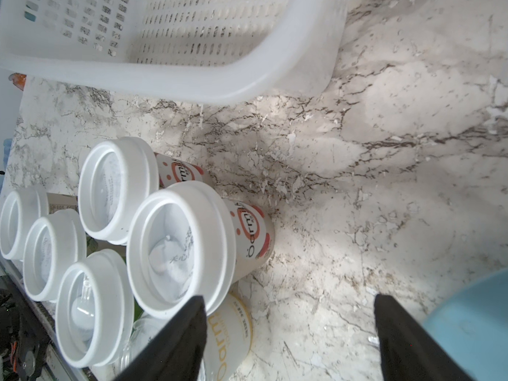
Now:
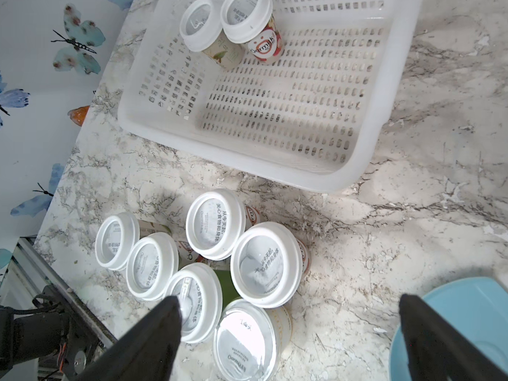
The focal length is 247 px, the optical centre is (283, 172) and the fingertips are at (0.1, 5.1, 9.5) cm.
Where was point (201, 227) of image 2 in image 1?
[105, 198]
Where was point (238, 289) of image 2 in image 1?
[135, 293]
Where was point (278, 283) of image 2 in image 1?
[190, 283]
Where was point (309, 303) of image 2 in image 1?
[274, 297]
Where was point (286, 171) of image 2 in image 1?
[194, 75]
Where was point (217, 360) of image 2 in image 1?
out of view
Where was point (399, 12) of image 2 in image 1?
out of view
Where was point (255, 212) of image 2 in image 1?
[193, 171]
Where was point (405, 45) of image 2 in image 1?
out of view
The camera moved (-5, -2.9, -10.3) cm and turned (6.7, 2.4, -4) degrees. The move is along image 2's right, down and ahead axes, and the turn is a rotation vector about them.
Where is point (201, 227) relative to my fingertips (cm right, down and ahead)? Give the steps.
Match in image 1: (105, 198)
Lens distortion: small
With the camera's turn undone = (105, 198) rotated by (-6.7, -2.4, 4) degrees = (83, 215)
Disparity in x = 83 - 201 = -118 px
Pixels from centre = 83 - 283 = -200 px
Depth = (focal length * move right - pixels from centre * move ahead) / disparity = (247 * (-5) - (-200) * (-10.3)) / (-118) = (-1235 - 2060) / (-118) = -3295 / (-118) = 27.9 cm
Right of the camera ≈ -9.4 cm
Down from the camera ≈ 5.8 cm
Offset = (right, down, depth) - fingertips = (-9.4, 5.8, 27.9) - (0.1, 5.1, 9.5) = (-9.5, 0.7, 18.4) cm
Between the fingers? no
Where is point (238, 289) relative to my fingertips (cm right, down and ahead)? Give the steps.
Match in image 1: (135, 293)
Lens distortion: small
With the camera's turn undone = (135, 293) rotated by (-6.7, -2.4, 4) degrees = (100, 323)
Disparity in x = 100 - 238 = -138 px
Pixels from centre = 100 - 283 = -183 px
Depth = (focal length * move right - pixels from centre * move ahead) / disparity = (247 * (-5) - (-183) * (-10.3)) / (-138) = (-1235 - 1884.9) / (-138) = -3119.9 / (-138) = 22.6 cm
Right of the camera ≈ -4.2 cm
Down from the camera ≈ 10.0 cm
Offset = (right, down, depth) - fingertips = (-4.2, 10.0, 22.6) - (0.1, 5.1, 9.5) = (-4.3, 4.9, 13.1) cm
Between the fingers? no
